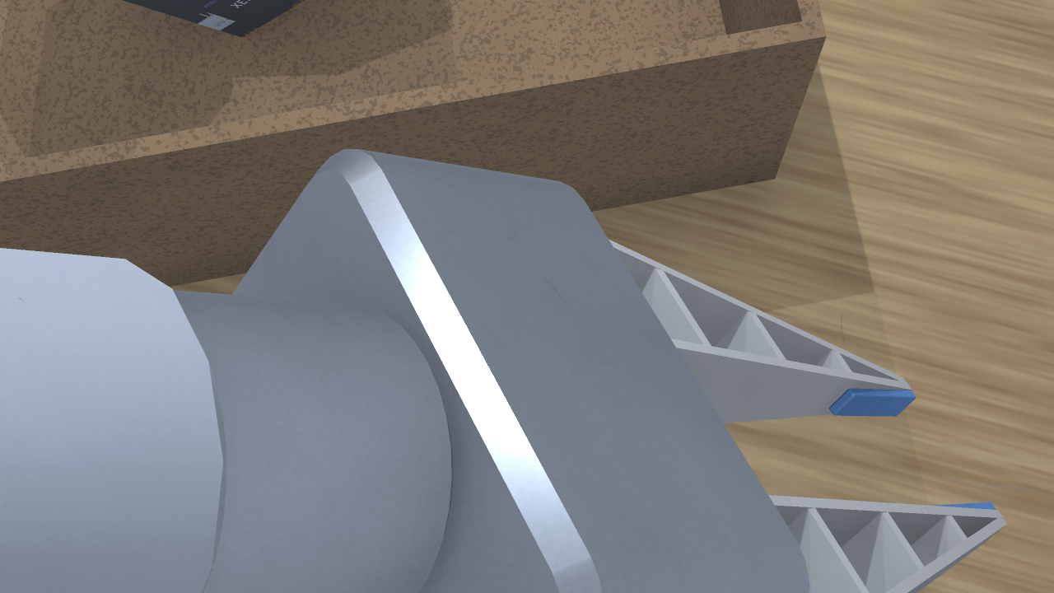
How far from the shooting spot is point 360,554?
0.22 meters

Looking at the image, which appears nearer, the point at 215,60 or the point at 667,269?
the point at 667,269

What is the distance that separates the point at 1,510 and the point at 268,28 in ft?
1.40

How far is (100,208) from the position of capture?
478mm

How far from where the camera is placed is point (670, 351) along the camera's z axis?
0.27m

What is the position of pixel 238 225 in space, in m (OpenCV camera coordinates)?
(-0.094, -0.023, 0.513)

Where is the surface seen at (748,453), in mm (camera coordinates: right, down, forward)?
(76, 54, 539)

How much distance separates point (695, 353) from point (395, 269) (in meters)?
0.09

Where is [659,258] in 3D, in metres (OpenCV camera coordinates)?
(0.047, -0.014, 0.559)

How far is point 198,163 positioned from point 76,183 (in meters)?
0.04

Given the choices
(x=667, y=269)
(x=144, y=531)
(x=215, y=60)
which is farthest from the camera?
(x=215, y=60)

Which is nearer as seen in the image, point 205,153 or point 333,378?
point 333,378

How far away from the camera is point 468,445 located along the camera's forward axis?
9.02 inches

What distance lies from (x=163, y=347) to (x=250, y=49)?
0.40 m

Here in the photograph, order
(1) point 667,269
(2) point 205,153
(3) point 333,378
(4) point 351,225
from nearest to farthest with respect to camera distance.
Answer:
(3) point 333,378, (4) point 351,225, (1) point 667,269, (2) point 205,153

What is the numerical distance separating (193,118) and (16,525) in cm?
41.3

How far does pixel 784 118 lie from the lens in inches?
19.98

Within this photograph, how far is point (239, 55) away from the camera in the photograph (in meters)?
0.58

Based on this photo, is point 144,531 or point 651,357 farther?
point 651,357

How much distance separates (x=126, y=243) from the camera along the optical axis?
511 mm

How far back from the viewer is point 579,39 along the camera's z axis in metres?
0.58

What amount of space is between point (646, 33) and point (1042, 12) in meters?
0.15

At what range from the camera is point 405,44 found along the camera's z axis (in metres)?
0.58
